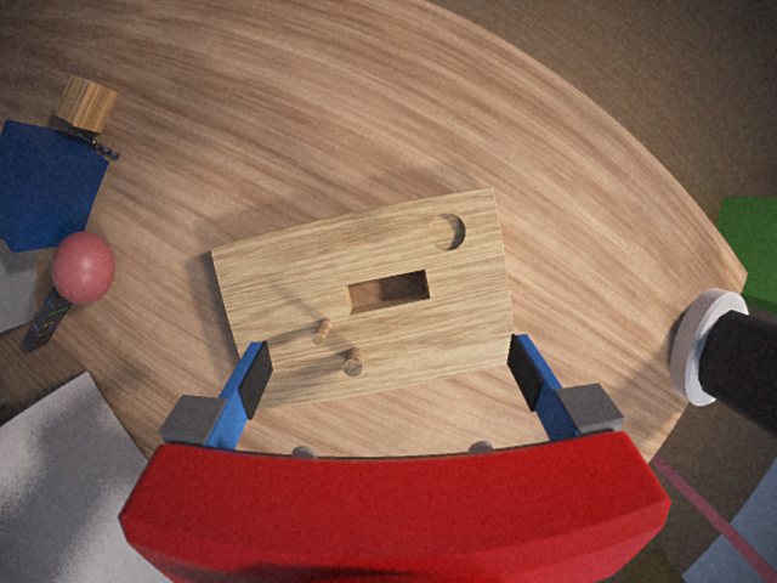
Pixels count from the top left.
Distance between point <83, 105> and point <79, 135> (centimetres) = 4
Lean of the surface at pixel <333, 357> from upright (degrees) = 90
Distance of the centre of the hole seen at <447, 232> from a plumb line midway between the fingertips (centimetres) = 5
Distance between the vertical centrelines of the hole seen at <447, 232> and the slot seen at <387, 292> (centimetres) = 4
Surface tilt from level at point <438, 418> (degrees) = 0
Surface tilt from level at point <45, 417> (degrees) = 80
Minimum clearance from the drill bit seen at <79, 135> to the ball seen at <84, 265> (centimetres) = 5
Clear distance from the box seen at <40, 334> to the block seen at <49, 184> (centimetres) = 3
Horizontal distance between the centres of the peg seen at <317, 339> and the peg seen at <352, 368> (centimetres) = 2
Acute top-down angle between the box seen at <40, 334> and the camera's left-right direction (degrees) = 35
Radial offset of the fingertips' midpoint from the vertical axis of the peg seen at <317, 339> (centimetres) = 3
